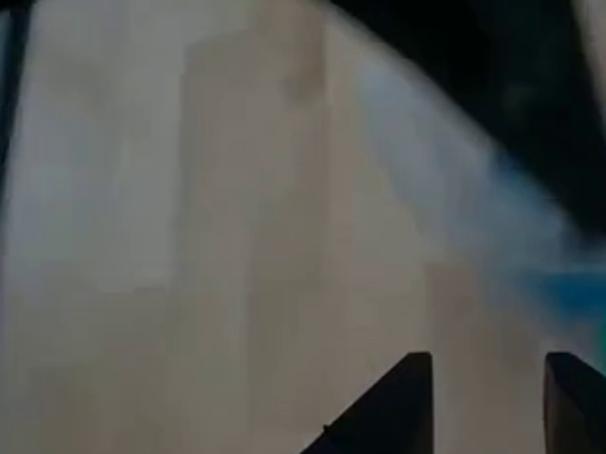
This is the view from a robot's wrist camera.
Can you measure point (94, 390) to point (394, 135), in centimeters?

19.0 cm

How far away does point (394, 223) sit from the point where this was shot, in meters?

0.278 m

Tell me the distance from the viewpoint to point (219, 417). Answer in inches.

11.3 in

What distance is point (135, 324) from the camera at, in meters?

0.327 m

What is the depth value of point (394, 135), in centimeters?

29.3 cm

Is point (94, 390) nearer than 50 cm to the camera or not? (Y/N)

Y

